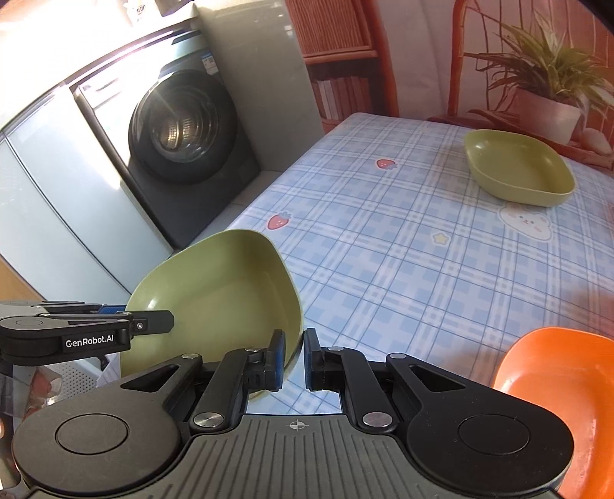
Q: Roughly how far is the surface at (53, 338) from the blue checked cloth seen at (384, 238) in the actual scene (centimeters)?
A: ~27.0 cm
Q: Tell me how far into the scene the surface at (421, 458) sits, measured from the camera. Use centimeters.
A: ~4.2 cm
Q: Could you estimate how far the blue checked cloth seen at (384, 238) is from the camera (centimeters)?
A: ~26.0 cm
Q: Estimate depth: the surface at (53, 338). Use centimeters.
A: ~11.3 cm
Q: How far is the surface at (304, 36) from me, looking through this camera (centimeters)?
A: ~46.4 cm
Q: Is the surface at (393, 370) set back farther from the camera than the surface at (439, 109)? (Y/N)
A: N
Q: How far is the surface at (304, 36) away from the surface at (469, 250) (centimeters)?
A: ~55.0 cm
Q: Can you tell how far the surface at (240, 155) is from the camera (centimeters)?
A: ~128.9 cm
